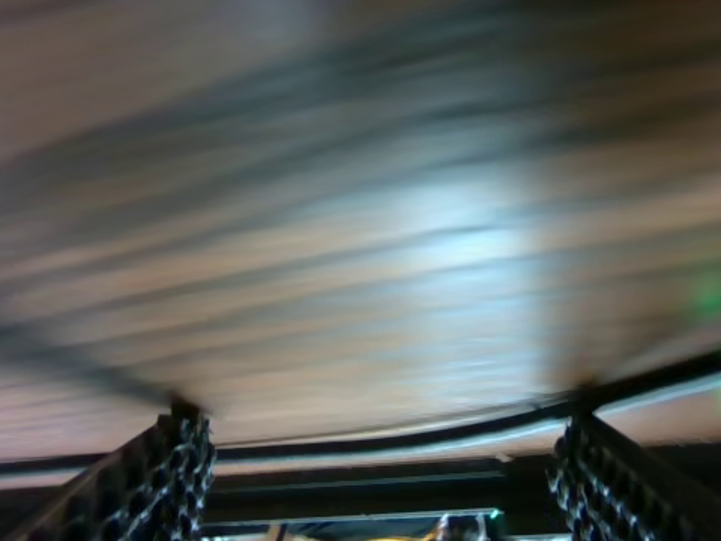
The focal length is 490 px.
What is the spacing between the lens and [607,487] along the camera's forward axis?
0.08 metres

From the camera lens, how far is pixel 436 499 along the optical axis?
0.491ft

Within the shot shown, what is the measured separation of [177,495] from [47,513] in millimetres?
27

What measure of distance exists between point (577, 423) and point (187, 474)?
0.245ft

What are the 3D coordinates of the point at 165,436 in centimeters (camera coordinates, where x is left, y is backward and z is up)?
(3.3, -8.4, -2.8)

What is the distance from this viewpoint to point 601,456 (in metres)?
0.08

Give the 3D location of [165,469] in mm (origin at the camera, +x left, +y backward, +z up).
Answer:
(32, -82, -33)

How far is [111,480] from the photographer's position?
0.07 metres

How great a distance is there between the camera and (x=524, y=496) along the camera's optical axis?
145 mm

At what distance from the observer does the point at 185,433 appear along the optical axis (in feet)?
0.29

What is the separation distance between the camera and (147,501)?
77mm

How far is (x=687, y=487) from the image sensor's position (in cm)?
6.3

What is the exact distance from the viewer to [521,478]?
14.6 cm

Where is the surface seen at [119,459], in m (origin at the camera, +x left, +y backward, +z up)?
(0.036, -0.075, -0.028)
